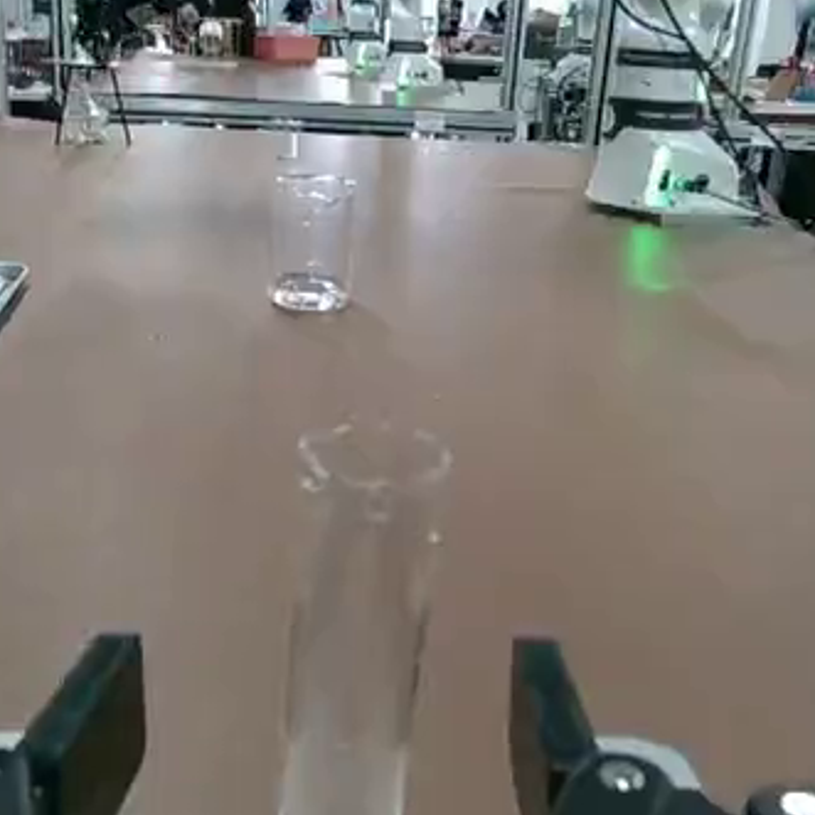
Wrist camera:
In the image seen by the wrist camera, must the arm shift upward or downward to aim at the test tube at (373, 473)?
Move up in the image.

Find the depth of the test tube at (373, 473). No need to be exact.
Roughly 11 cm from the viewpoint.

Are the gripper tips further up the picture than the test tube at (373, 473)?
No.

